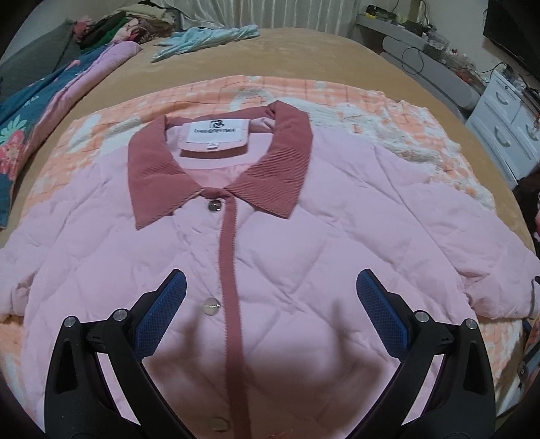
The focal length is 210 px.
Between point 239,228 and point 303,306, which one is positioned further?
point 239,228

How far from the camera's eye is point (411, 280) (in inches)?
5.52

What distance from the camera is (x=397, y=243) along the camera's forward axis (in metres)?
0.16

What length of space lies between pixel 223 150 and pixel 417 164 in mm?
288

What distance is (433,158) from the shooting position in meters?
0.26

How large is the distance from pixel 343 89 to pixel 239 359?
44.9cm

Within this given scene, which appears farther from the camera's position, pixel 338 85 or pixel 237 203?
pixel 338 85

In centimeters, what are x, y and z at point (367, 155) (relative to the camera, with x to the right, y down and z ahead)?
(11.9, -7.4, 22.7)

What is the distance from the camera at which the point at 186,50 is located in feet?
1.84

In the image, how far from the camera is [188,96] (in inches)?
13.25

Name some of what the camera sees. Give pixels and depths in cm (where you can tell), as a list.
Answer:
- pink quilted jacket (303, 256): 16.4 cm
- light blue garment (206, 36)
- matching rose placket (229, 287): 14.9 cm
- white neck label (217, 133): 23.8 cm
- tan bed cover (303, 50): 57.4 cm
- orange-and-white blanket (387, 111): 33.4 cm

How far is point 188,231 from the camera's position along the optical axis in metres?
0.17

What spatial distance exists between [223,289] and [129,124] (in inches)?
13.81

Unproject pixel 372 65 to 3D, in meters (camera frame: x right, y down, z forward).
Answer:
(0.387, -0.566, 0.564)

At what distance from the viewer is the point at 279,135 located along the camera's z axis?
0.733ft

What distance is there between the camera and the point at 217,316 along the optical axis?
0.449 feet

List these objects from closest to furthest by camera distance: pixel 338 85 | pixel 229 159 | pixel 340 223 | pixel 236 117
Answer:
pixel 340 223
pixel 229 159
pixel 236 117
pixel 338 85

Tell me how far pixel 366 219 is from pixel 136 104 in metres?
0.49
